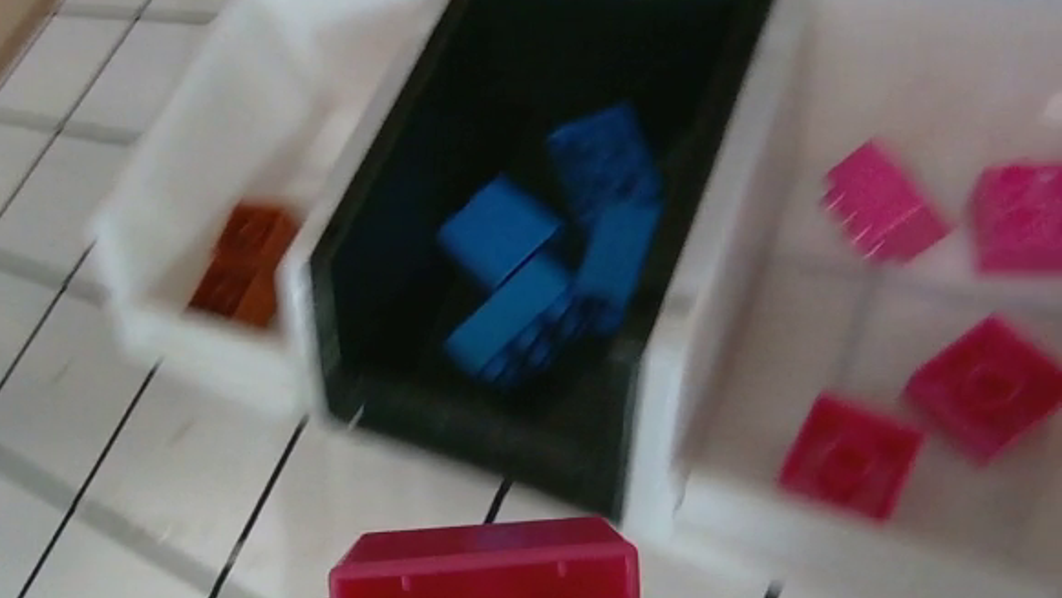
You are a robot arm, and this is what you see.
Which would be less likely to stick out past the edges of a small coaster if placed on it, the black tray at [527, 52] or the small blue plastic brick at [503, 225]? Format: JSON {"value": "the small blue plastic brick"}
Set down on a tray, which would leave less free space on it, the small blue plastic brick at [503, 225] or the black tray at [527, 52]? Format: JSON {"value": "the black tray"}
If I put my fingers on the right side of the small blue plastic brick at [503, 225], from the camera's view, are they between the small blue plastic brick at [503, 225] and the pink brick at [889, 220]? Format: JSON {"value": "yes"}
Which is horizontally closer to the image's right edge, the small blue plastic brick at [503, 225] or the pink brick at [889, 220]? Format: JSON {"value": "the pink brick"}
